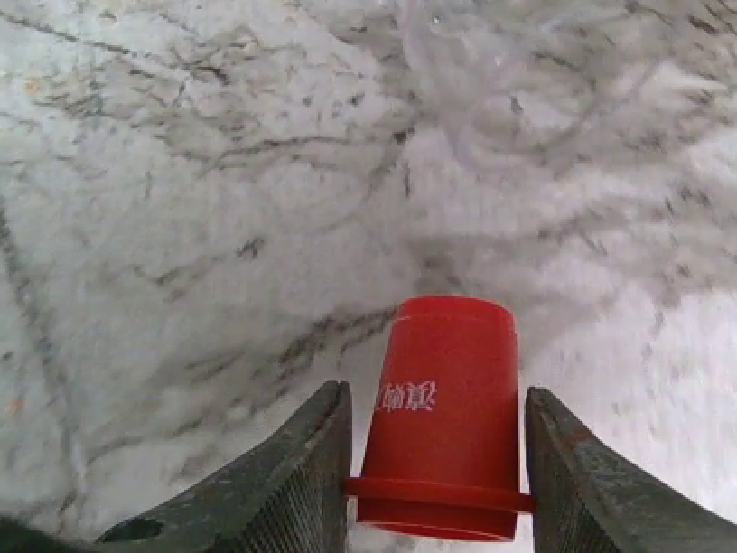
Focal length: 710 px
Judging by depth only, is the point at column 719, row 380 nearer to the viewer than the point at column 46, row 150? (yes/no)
Yes

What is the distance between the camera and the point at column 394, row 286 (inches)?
7.6 in

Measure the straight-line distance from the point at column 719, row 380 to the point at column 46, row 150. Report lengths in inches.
7.8 in

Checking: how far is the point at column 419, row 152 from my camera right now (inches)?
7.8 in

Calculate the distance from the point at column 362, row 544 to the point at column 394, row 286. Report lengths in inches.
2.7 in

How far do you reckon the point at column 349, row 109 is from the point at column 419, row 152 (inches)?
0.9 in

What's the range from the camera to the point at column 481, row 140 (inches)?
7.8 in

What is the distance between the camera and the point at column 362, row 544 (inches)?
7.2 in

